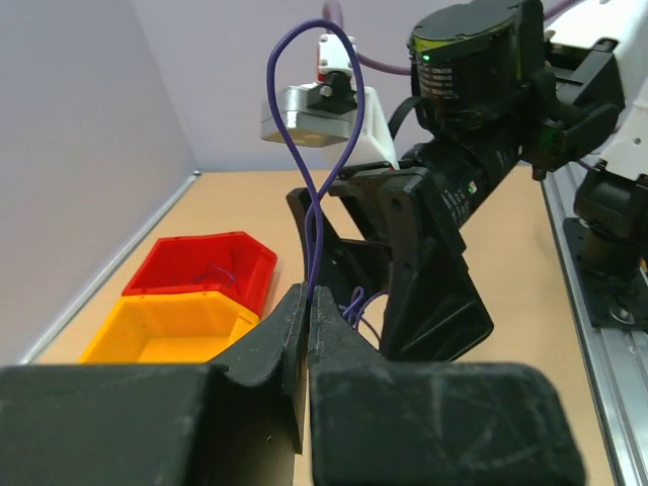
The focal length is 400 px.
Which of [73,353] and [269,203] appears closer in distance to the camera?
[73,353]

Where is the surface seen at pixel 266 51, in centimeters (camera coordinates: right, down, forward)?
(-11.2, -36.9, 73.5)

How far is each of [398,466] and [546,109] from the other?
0.27 meters

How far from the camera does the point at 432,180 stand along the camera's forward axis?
185mm

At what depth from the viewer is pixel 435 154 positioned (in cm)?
24.1

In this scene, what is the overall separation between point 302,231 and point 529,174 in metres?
0.58

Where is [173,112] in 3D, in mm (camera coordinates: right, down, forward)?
(-338, -299, 867)

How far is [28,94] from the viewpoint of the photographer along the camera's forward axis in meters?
0.57

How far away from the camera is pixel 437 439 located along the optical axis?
0.097 ft

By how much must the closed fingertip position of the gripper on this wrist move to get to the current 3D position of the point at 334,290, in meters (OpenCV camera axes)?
(0.011, 0.012, 0.121)

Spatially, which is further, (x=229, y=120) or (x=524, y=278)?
(x=229, y=120)

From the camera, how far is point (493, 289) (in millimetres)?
519

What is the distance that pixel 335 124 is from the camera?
0.678 ft

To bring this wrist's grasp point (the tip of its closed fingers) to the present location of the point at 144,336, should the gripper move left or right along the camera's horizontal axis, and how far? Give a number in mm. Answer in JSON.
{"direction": "left", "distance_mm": 243}

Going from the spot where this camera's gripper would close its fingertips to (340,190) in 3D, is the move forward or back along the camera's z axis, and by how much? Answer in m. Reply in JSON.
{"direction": "forward", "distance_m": 0.102}

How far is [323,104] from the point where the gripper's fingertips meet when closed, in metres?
0.10

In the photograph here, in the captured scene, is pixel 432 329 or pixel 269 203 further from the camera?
pixel 269 203

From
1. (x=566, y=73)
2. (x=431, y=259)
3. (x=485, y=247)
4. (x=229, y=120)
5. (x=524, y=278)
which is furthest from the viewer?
(x=229, y=120)

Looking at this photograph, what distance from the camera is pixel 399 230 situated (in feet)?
0.63

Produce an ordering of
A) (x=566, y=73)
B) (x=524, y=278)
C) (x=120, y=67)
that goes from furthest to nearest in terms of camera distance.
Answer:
1. (x=120, y=67)
2. (x=524, y=278)
3. (x=566, y=73)

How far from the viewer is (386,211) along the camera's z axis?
0.642ft

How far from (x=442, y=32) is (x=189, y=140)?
81.0 cm

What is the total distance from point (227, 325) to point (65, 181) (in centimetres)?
37.6

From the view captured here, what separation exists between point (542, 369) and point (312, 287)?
38.7 cm

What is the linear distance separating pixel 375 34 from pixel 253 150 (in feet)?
1.17

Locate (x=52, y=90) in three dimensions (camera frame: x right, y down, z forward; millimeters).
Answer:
(-423, -243, 603)

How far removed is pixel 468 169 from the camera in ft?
0.78
